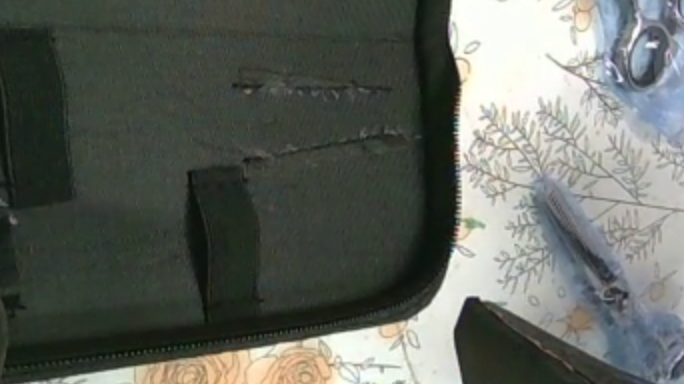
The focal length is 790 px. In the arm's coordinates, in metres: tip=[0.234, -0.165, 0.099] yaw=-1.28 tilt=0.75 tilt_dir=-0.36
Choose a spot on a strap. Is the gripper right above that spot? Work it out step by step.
Strap: pixel (221, 205)
Going straight down, the gripper lands at: (117, 229)
Error right in the picture: about 0.029 m
Error up in the picture: about 0.003 m
Picture right, in the arm's axes = (cos(yaw), sin(yaw)) = (cos(-1.28), sin(-1.28)) = (0.287, -0.958)
Picture up, in the arm's axes = (-sin(yaw), cos(yaw)) = (0.958, 0.287)
Move = error right * picture right + error up * picture up = 0.029 * (0.287, -0.958) + 0.003 * (0.958, 0.287) = (0.011, -0.027) m
Goal = tip + move = (0.234, -0.165) + (0.011, -0.027) = (0.245, -0.192) m
Length of the move = sqrt(0.011^2 + (-0.027)^2) = 0.029 m
Lined up (within 0.02 m)? 0.029 >= 0.02, so no
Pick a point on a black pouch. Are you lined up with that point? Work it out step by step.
Black pouch: pixel (119, 75)
Going straight down, the gripper lands at: (117, 229)
Error right in the picture: about 0.005 m
Error up in the picture: about 0.038 m
Picture right, in the arm's axes = (cos(yaw), sin(yaw)) = (cos(-1.28), sin(-1.28)) = (0.287, -0.958)
Picture up, in the arm's axes = (-sin(yaw), cos(yaw)) = (0.958, 0.287)
Move = error right * picture right + error up * picture up = 0.005 * (0.287, -0.958) + 0.038 * (0.958, 0.287) = (0.038, 0.006) m
Goal = tip + move = (0.234, -0.165) + (0.038, 0.006) = (0.272, -0.159) m
Length of the move = sqrt(0.038^2 + 0.006^2) = 0.038 m
Lined up (within 0.02 m)? 0.038 >= 0.02, so no
